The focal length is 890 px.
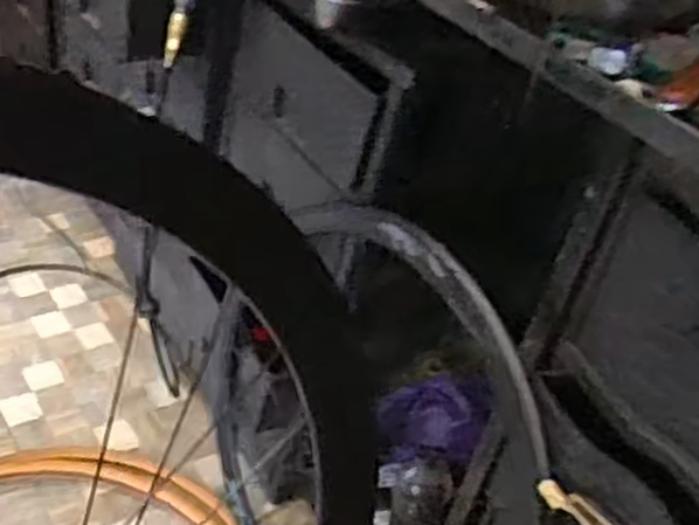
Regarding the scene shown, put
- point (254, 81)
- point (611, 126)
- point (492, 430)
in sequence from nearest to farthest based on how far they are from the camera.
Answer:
point (611, 126), point (492, 430), point (254, 81)

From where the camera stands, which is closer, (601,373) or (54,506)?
(601,373)

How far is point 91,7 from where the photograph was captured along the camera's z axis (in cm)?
136.5

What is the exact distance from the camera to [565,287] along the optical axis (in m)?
0.90

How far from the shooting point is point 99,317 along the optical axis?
5.628ft

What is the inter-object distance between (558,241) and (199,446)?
834 millimetres

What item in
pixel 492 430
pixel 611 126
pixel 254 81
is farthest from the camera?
pixel 254 81

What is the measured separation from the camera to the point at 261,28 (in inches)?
48.70

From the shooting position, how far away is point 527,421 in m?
0.90

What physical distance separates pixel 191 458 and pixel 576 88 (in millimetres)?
955

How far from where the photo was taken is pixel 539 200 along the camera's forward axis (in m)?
0.89

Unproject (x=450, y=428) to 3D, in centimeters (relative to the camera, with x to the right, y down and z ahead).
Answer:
(13.1, 22.9, 123.8)

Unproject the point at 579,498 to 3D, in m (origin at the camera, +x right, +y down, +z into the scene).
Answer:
(0.207, 0.223, 0.864)

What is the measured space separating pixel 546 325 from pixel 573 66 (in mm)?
248

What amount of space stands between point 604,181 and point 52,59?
4.949 feet

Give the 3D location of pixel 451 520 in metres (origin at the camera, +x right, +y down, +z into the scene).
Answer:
(0.121, 0.322, 1.114)

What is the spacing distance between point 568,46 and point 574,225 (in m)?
0.16

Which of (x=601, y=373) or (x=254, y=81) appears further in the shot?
(x=254, y=81)

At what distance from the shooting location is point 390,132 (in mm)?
1061

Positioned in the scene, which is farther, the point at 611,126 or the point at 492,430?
the point at 492,430

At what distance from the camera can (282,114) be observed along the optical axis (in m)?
1.23

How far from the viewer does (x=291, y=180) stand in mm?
1228

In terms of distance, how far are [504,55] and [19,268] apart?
1359mm
